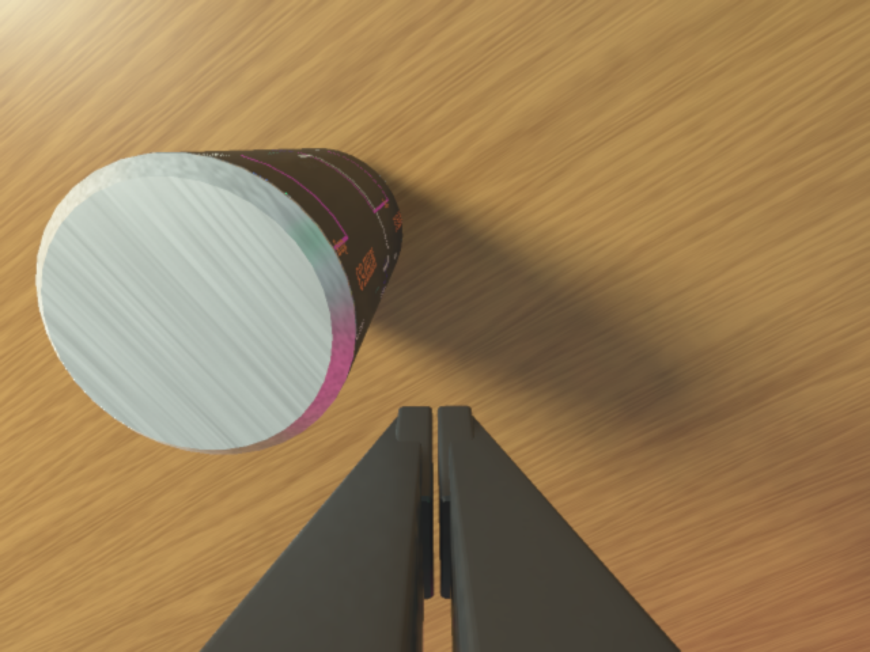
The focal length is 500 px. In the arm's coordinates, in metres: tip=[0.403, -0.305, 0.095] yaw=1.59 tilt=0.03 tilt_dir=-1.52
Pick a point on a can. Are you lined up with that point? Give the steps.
Can: pixel (218, 290)
Spot straight below the gripper: (442, 272)
Offset right in the picture ≈ -0.042 m
Offset up in the picture ≈ 0.027 m, ignoring height (the point only appears below the landing spot because of the viewpoint)
Picture right, in the arm's axes = (cos(yaw), sin(yaw)) = (cos(1.59), sin(1.59)) = (-0.019, 1.000)
Picture up, in the arm's axes = (-sin(yaw), cos(yaw)) = (-1.000, -0.019)
Move = offset right × picture right + offset up × picture up = -0.042 × (-0.019, 1.000) + 0.027 × (-1.000, -0.019) = (-0.026, -0.043) m
Target = tip + move = (0.403, -0.305) + (-0.026, -0.043) = (0.377, -0.348) m
Length of the move = √((-0.026)² + (-0.043)²) = 0.050 m
Lined up (within 0.02 m)? 0.050 ≥ 0.02, so no
